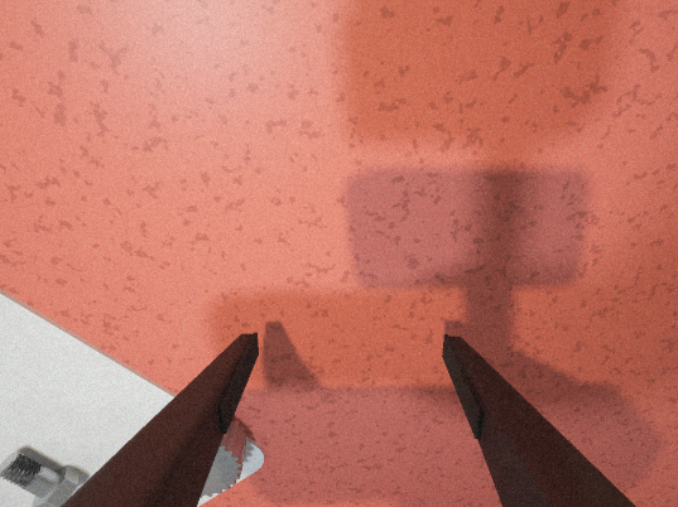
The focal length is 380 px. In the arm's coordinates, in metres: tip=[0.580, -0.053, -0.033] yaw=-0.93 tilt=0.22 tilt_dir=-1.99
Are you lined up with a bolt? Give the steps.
Bolt: at (39, 481)
Going straight down, the gripper lands at: (343, 300)
Error right in the picture ~ -0.155 m
Error up in the picture ~ -0.092 m
Picture right, in the arm's axes = (cos(yaw), sin(yaw)) = (cos(-0.93), sin(-0.93)) = (0.598, -0.802)
Picture up, in the arm's axes = (-sin(yaw), cos(yaw)) = (0.802, 0.598)
Move = error right * picture right + error up * picture up = -0.155 * (0.598, -0.802) + (-0.092) * (0.802, 0.598) = (-0.166, 0.069) m
Goal = tip + move = (0.580, -0.053) + (-0.166, 0.069) = (0.414, 0.016) m
Distance to move = sqrt((-0.166)**2 + 0.069**2) = 0.180 m
Lined up (within 0.02 m)? 0.180 >= 0.02, so no
